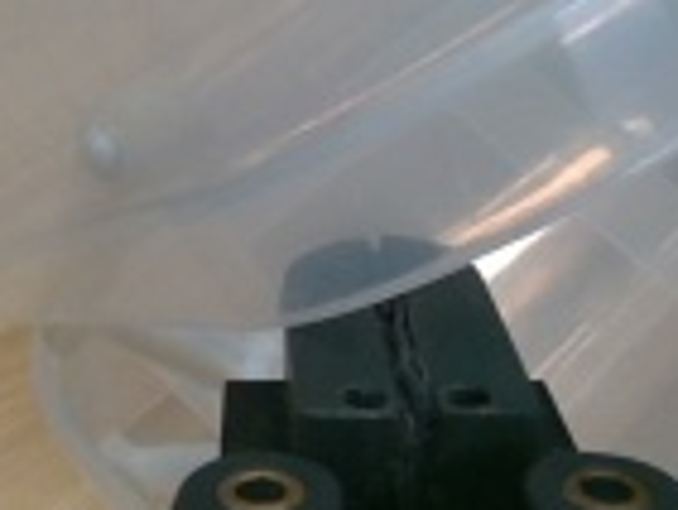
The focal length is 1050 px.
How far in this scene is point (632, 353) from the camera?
0.358m

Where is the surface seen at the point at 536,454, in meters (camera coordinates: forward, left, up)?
(0.083, -0.015, -0.016)

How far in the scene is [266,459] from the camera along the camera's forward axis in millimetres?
79

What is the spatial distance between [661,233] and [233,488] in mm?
333

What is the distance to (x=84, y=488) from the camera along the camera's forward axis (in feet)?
1.018

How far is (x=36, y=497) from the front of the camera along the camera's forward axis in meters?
0.307

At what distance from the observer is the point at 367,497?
8.3 centimetres

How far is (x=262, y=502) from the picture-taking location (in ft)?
0.254

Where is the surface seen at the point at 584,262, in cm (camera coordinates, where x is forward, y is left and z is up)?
(37.4, -8.5, -0.3)

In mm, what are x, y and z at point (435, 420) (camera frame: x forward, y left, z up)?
(83, -7, -13)

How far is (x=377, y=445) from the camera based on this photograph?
8.3 cm

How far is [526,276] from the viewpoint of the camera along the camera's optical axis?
368mm

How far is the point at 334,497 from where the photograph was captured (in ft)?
0.244
